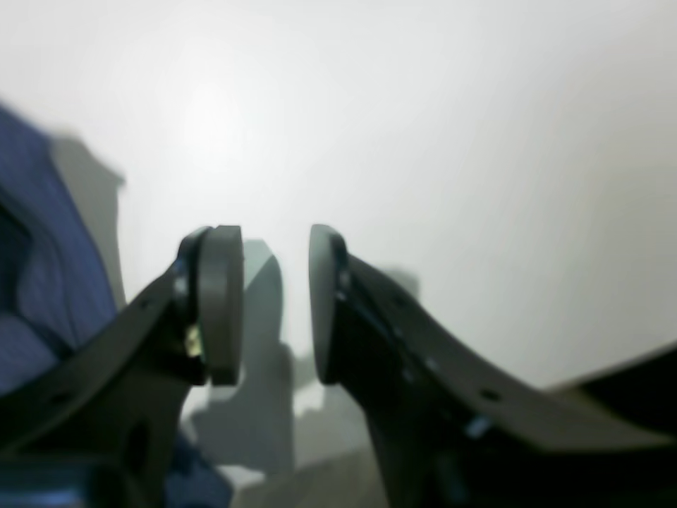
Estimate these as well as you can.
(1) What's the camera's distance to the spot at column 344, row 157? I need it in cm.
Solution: 14.5 cm
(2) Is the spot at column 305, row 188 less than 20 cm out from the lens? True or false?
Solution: true
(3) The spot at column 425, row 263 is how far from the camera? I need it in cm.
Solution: 15.7 cm
